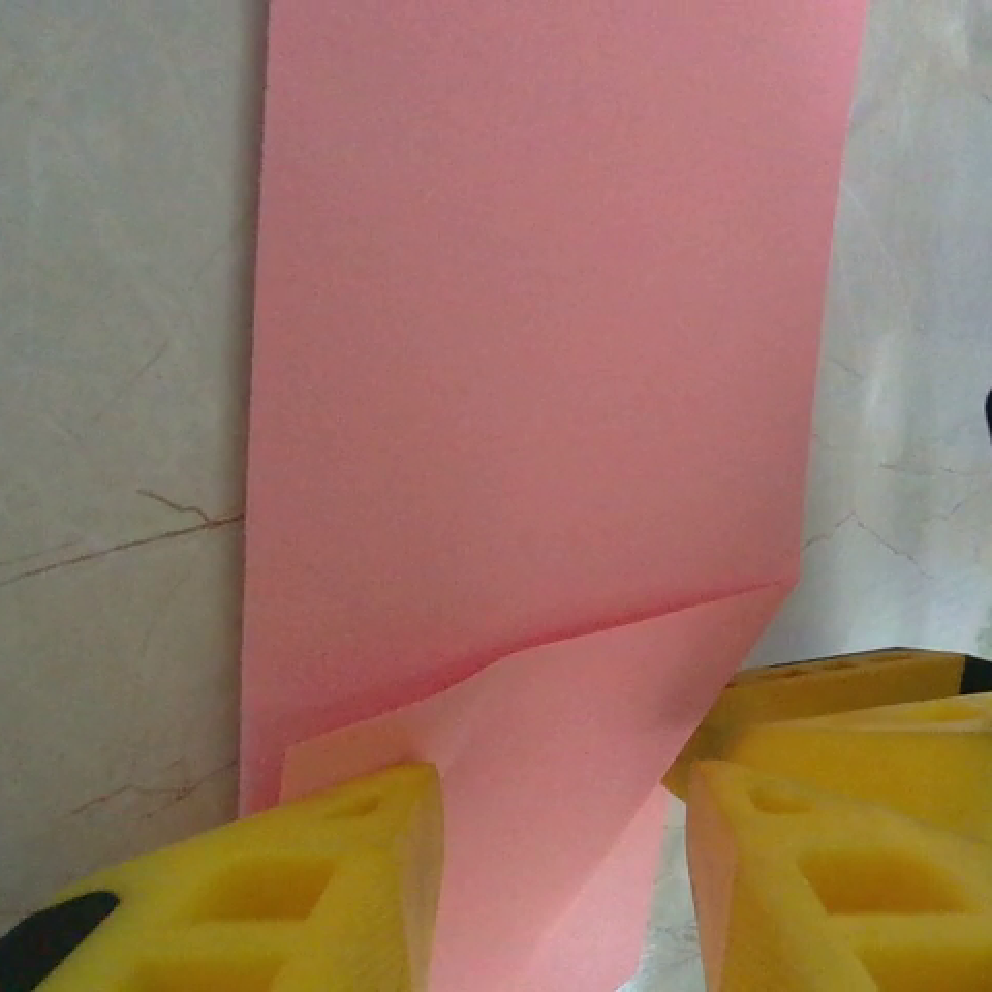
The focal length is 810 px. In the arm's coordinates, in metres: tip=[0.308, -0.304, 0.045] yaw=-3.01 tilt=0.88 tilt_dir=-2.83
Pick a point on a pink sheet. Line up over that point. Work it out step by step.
Pink sheet: at (542, 259)
Where the gripper would land: (438, 737)
Gap right in the picture ~ 0.023 m
Gap up in the picture ~ 0.059 m
Picture right, in the arm's axes = (cos(yaw), sin(yaw)) = (cos(-3.01), sin(-3.01)) = (-0.991, -0.131)
Picture up, in the arm's axes = (-sin(yaw), cos(yaw)) = (0.131, -0.991)
Move = gap right * picture right + gap up * picture up = 0.023 * (-0.991, -0.131) + 0.059 * (0.131, -0.991) = (-0.015, -0.061) m
Goal = tip + move = (0.308, -0.304) + (-0.015, -0.061) = (0.293, -0.365) m
Distance to move = sqrt((-0.015)**2 + (-0.061)**2) = 0.063 m
Lined up before the move (within 0.02 m)? 0.063 >= 0.02, so no
